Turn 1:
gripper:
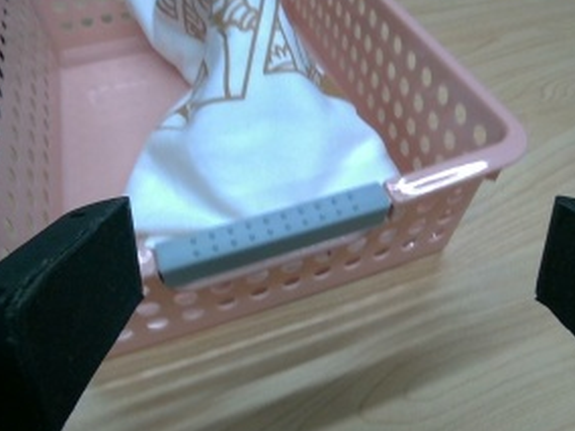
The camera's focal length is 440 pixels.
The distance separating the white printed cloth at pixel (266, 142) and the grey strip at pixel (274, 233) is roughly 3 in.
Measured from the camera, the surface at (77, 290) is 3 in away.
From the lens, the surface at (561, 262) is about 3 in away.
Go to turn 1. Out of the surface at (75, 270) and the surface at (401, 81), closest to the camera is the surface at (75, 270).
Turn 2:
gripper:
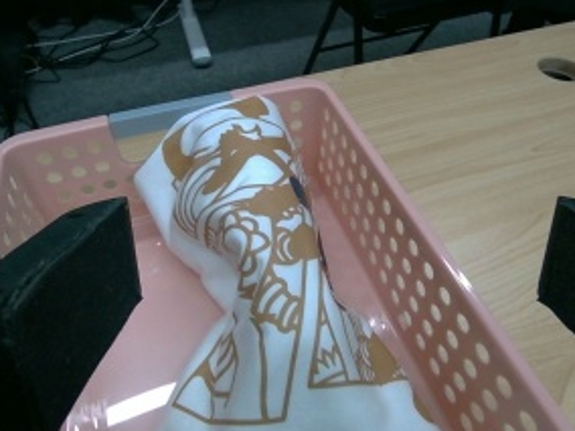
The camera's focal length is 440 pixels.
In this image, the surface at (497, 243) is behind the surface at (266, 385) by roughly 5 in.
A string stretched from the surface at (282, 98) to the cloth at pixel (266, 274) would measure 6 in.
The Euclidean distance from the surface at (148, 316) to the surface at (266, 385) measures 5 in.
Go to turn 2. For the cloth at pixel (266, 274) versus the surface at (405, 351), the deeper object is the surface at (405, 351).
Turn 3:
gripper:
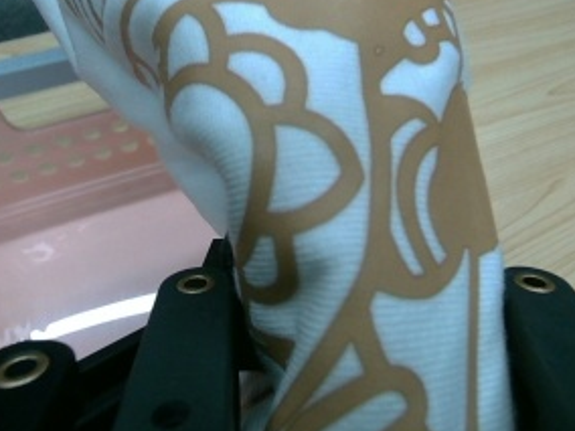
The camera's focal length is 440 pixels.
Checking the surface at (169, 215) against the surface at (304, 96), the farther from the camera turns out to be the surface at (169, 215).
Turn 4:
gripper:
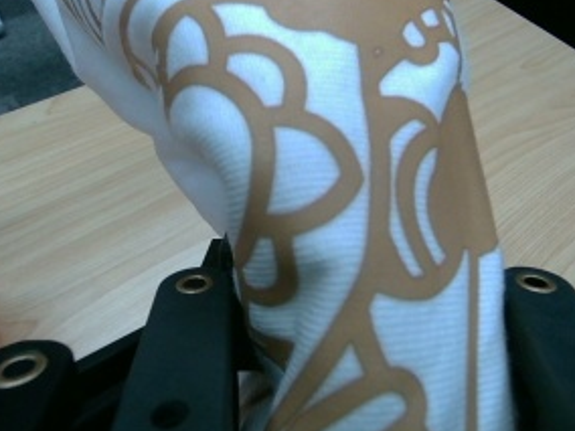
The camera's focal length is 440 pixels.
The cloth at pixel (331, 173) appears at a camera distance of 2 in.
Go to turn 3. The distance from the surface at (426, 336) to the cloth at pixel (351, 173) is 1 in.
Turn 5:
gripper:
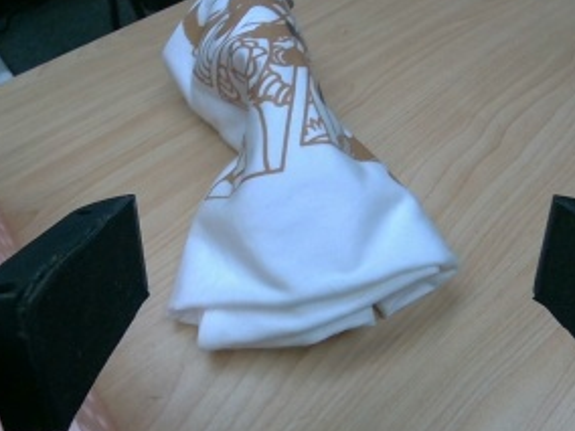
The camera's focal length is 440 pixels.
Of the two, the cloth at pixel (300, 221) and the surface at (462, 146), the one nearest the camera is the cloth at pixel (300, 221).
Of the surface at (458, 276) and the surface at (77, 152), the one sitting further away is the surface at (77, 152).
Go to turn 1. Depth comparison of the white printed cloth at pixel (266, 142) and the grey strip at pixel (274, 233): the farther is the white printed cloth.
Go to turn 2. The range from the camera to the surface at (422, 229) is 8 in.
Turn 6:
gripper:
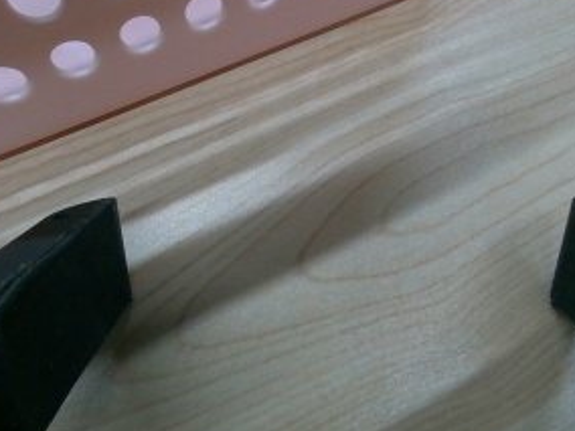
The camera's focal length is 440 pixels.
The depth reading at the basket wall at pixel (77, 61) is 4 in.
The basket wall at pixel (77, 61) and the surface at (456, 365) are 4 in apart.
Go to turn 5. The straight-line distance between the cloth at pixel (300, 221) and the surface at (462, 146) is 6 in.
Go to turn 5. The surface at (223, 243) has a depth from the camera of 9 in.
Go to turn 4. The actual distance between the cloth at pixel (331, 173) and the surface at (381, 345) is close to 1 in.
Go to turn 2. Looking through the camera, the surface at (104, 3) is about 79 in away.
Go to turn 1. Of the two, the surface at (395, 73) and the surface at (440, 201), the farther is the surface at (395, 73).
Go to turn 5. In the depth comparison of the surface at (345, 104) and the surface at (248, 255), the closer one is the surface at (248, 255).
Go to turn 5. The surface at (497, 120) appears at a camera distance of 13 in.
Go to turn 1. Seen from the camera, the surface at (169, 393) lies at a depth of 8 in.
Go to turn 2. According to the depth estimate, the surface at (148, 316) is 11 in from the camera.
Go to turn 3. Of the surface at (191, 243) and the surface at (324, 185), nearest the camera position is the surface at (324, 185).
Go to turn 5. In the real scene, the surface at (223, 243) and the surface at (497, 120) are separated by 9 in, point to point.
